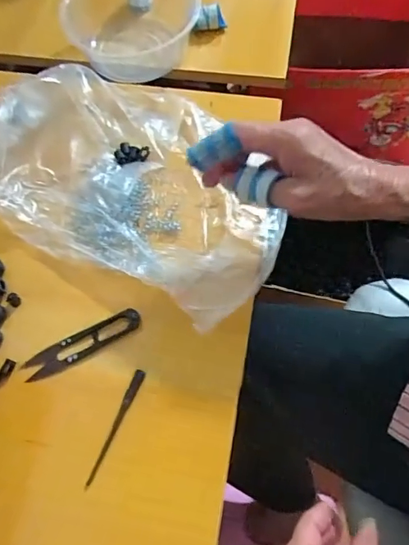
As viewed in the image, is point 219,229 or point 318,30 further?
point 318,30

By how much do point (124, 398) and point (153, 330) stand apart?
5.9cm

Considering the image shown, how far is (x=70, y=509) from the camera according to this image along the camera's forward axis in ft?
1.133

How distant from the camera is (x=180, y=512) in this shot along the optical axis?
344mm

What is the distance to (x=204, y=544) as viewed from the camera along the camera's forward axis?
0.334 meters

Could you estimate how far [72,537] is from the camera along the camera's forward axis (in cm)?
33.9

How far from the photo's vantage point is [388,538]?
1.396 ft

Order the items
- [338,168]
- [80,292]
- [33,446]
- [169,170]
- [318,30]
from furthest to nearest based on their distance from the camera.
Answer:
[318,30]
[169,170]
[80,292]
[33,446]
[338,168]

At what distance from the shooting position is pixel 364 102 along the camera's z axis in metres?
0.752

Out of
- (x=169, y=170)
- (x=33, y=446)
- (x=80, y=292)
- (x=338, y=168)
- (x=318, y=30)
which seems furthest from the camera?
(x=318, y=30)

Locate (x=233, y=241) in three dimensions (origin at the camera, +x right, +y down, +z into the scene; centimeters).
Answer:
(2.5, -2.8, 41.9)

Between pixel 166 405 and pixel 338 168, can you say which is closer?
pixel 338 168

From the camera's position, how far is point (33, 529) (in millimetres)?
341

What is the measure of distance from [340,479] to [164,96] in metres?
0.410

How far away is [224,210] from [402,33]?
33.82 inches

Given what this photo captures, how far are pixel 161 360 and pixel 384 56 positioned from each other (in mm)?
999

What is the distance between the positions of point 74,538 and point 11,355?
14.9 centimetres

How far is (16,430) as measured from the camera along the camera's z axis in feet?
1.213

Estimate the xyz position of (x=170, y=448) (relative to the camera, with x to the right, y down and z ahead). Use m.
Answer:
(-0.027, 0.134, 0.365)

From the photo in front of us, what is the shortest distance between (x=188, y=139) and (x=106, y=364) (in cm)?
23.3

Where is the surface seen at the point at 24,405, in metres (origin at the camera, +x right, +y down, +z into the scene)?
(-0.144, 0.106, 0.378)

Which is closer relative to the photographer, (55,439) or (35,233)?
(55,439)

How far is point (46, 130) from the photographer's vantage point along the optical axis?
45.9cm
